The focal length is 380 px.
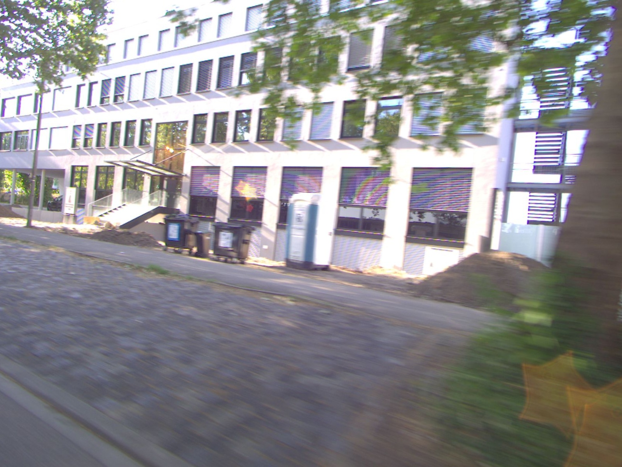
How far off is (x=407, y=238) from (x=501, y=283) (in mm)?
9095

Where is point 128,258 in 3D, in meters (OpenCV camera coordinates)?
(-5.03, 0.66, 10.43)

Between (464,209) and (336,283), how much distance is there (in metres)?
9.03

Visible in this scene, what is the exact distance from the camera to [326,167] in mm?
19827

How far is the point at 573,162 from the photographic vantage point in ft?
10.9

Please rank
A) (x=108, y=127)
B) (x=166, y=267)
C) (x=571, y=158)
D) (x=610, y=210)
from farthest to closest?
(x=108, y=127)
(x=166, y=267)
(x=571, y=158)
(x=610, y=210)

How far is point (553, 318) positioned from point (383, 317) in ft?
11.0

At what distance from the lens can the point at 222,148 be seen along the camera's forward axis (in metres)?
23.5

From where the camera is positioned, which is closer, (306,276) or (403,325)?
(403,325)

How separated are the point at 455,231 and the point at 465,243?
2.18ft

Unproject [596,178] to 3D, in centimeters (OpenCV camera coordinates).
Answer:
(229, -42, 314)

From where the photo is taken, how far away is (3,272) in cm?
749

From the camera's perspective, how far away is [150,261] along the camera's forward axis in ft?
33.7

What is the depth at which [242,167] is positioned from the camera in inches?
896

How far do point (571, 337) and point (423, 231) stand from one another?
47.7 feet

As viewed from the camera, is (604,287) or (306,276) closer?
(604,287)

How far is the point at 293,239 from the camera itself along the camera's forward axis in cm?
1196

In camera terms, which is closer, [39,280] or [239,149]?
[39,280]

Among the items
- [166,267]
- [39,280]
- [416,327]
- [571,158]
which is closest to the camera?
[571,158]

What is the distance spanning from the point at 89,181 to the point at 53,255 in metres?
23.3

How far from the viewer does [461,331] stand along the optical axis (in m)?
5.92

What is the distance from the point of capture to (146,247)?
48.7 ft

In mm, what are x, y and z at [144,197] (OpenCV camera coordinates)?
(-11870, -2478, 27059)
